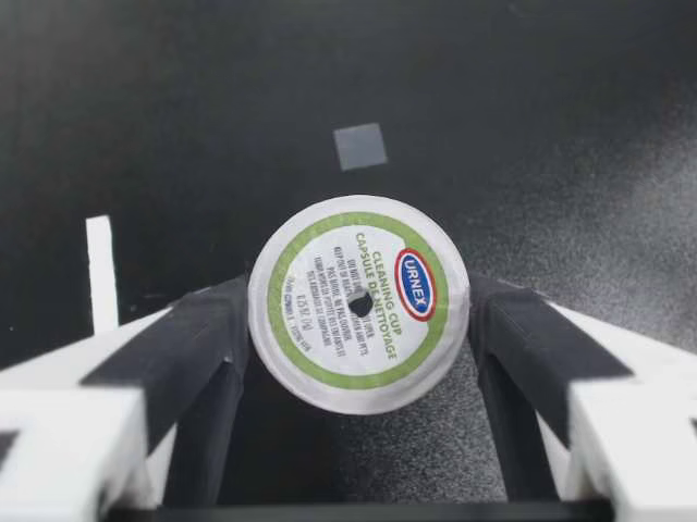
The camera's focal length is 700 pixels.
Kindly provide the distance between the surface at <374, 408> and the surface at <298, 107>. Give it in millimeters.
That's roughly 179 mm.
the camera and the surface at <298, 107> more than 190 mm apart?
yes
Give the depth of the surface at <417, 322> relative to the camera. Give it in millimeters.
The camera is 122 mm from the surface at <417, 322>.
is the surface at <235, 78> closer than 100 mm to the camera
no
Which one is deeper in the image, the surface at <374, 408> or the surface at <564, 123>?
The surface at <564, 123>, it's more distant.
